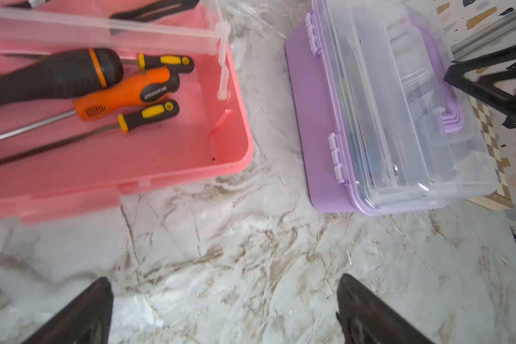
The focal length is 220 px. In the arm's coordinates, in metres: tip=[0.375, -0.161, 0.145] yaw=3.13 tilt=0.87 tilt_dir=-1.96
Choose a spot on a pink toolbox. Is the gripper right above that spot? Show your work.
Pink toolbox: at (185, 139)
Where the gripper would land: (169, 262)
Gap right in the image ≈ 0.009 m
Gap up in the image ≈ 0.116 m
Image right, in the arm's axes = (cos(yaw), sin(yaw)) = (cos(3.13), sin(3.13)) = (-1.000, 0.012)
Image up, in the arm's axes = (-sin(yaw), cos(yaw)) = (-0.012, -1.000)
Move = gap right × image right + gap up × image up = 0.009 × (-1.000, 0.012) + 0.116 × (-0.012, -1.000) = (-0.010, -0.116) m
Target = tip + move = (0.375, -0.161) + (-0.010, -0.116) = (0.365, -0.277) m
Distance to move = √((-0.010)² + (-0.116)²) = 0.116 m
Lined up (within 0.02 m)? 0.116 ≥ 0.02, so no
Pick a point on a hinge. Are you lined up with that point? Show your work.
Hinge: at (314, 43)
Where the gripper would land: (169, 262)
Gap right in the image ≈ 0.149 m
Gap up in the image ≈ 0.235 m
Image right, in the arm's axes = (cos(yaw), sin(yaw)) = (cos(3.13), sin(3.13)) = (-1.000, 0.012)
Image up, in the arm's axes = (-sin(yaw), cos(yaw)) = (-0.012, -1.000)
Move = gap right × image right + gap up × image up = 0.149 × (-1.000, 0.012) + 0.235 × (-0.012, -1.000) = (-0.152, -0.233) m
Target = tip + move = (0.375, -0.161) + (-0.152, -0.233) = (0.223, -0.394) m
Distance to move = √((-0.152)² + (-0.233)²) = 0.278 m
Lined up (within 0.02 m)? 0.278 ≥ 0.02, so no
